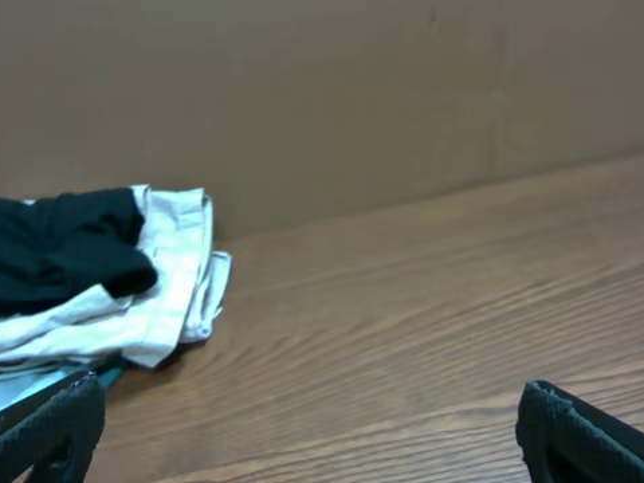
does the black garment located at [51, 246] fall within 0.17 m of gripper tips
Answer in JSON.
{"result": false}
